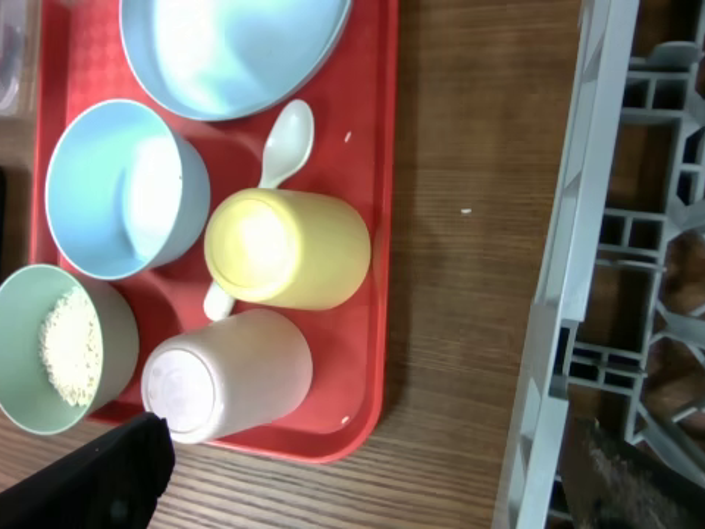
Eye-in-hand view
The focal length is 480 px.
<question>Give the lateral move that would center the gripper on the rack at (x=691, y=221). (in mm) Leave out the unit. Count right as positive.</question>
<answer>153</answer>
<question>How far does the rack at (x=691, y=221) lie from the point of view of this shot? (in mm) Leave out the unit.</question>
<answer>221</answer>
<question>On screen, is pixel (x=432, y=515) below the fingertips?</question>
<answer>yes</answer>
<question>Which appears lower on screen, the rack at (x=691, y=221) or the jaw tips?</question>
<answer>the jaw tips</answer>
